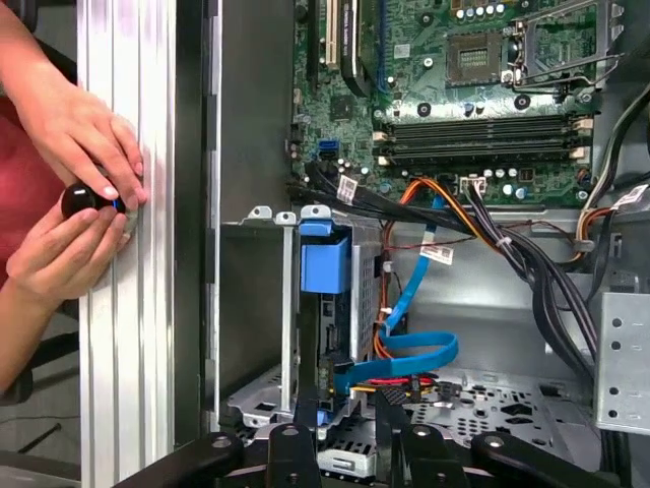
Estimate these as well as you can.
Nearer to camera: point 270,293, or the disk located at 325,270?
disk located at 325,270
